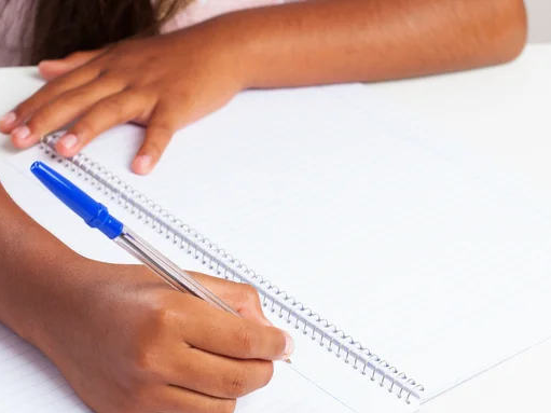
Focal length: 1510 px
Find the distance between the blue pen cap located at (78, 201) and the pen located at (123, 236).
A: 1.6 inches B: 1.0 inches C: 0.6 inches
B
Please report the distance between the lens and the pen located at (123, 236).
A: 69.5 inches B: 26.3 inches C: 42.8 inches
B
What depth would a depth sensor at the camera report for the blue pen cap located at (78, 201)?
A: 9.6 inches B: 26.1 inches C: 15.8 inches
B
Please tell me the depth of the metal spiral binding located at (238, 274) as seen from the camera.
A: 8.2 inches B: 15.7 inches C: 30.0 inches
C
